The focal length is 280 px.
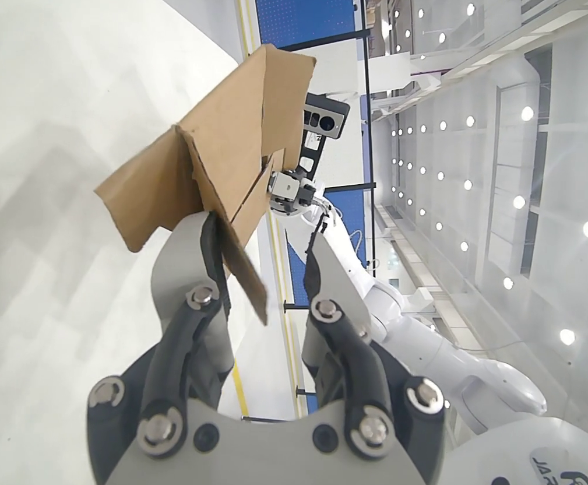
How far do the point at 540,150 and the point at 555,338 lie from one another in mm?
2682

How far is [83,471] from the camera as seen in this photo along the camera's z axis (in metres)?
0.203

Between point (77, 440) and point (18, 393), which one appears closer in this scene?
point (18, 393)

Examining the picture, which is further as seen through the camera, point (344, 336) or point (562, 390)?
point (562, 390)

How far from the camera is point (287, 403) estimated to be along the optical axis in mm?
3402

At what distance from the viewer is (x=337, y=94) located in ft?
8.948

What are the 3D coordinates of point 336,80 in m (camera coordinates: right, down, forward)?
(0.412, -1.565, 2.689)

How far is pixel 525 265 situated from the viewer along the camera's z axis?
4.537m

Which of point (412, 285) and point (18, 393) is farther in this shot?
point (412, 285)

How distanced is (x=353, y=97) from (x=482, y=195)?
11.994ft

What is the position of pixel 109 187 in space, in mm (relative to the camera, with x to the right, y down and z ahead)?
(-61, -18, 86)

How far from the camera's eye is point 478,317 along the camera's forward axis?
17.334 feet

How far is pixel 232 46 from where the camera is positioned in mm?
2368

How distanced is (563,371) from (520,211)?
2.342 meters

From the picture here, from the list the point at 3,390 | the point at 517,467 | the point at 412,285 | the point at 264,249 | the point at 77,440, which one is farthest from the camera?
the point at 412,285

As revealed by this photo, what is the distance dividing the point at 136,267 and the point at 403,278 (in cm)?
681.5

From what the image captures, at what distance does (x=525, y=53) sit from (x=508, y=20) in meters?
0.598

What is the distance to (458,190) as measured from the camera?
223.58 inches

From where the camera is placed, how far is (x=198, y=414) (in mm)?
60

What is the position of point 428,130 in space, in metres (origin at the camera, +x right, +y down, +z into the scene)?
(2.989, -2.479, 6.343)

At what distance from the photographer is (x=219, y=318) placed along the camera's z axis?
0.271ft

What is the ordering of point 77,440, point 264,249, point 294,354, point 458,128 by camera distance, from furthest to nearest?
point 458,128 > point 294,354 > point 264,249 > point 77,440

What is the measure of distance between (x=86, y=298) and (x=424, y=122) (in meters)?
7.445
